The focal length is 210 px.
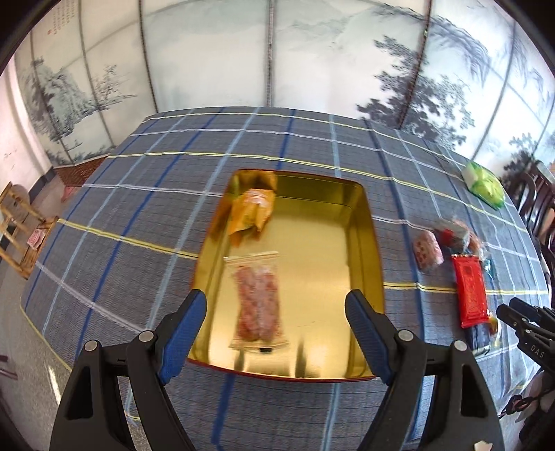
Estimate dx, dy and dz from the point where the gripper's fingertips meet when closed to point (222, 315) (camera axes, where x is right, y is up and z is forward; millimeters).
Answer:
(-56, -49, 79)

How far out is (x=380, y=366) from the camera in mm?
63

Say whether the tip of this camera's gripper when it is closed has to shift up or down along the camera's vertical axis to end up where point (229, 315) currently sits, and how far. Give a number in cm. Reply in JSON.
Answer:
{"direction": "down", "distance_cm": 4.9}

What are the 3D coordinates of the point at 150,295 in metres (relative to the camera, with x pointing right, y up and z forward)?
(-0.151, -0.071, 0.216)

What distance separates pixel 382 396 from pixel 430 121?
87.8 centimetres

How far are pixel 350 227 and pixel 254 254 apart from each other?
0.452 ft

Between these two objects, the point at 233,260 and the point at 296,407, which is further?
the point at 233,260

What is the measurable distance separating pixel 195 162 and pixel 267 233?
0.714 ft

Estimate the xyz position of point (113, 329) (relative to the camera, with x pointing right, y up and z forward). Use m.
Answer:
(-0.196, -0.113, 0.183)

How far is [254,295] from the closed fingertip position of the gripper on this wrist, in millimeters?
81

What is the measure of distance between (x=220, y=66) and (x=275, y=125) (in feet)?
1.32

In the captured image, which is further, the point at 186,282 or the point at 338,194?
the point at 338,194

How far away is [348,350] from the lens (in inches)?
7.42

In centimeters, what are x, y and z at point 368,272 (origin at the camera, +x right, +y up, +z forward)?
(10.4, -4.1, 22.1)

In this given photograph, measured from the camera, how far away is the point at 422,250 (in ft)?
0.80

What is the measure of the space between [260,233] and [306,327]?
0.13m

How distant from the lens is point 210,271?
220 millimetres

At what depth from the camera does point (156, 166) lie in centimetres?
36.4

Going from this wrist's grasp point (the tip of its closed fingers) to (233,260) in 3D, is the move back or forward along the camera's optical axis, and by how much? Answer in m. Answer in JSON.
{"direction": "forward", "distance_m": 0.095}

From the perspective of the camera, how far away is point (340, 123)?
49.5cm

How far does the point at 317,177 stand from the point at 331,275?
12.8cm

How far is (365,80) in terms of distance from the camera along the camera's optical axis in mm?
528

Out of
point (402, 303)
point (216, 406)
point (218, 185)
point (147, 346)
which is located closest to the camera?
point (147, 346)

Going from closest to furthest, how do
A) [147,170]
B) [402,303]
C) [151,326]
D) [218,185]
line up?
1. [151,326]
2. [402,303]
3. [218,185]
4. [147,170]

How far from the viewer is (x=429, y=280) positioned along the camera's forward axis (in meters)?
0.24

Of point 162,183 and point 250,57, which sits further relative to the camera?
point 250,57

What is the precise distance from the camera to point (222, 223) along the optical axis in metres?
0.25
